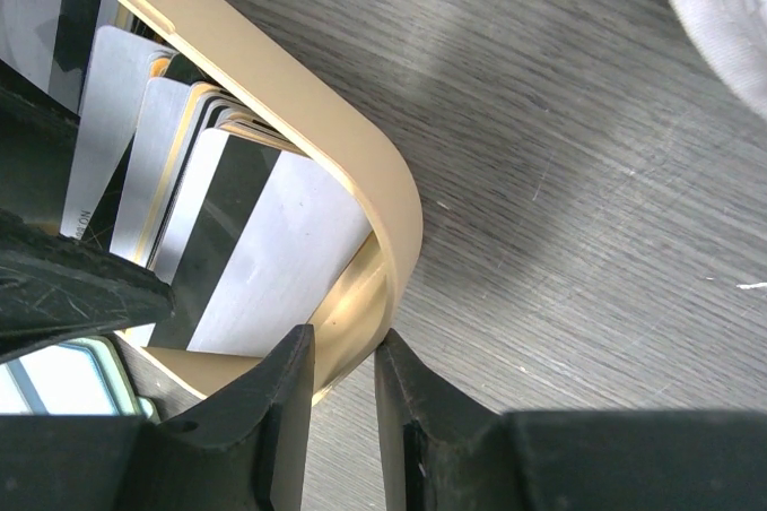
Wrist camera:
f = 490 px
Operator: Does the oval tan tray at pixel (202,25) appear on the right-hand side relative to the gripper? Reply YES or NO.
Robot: NO
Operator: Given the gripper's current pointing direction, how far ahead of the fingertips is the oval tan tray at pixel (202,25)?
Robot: Looks like 3.4 centimeters.
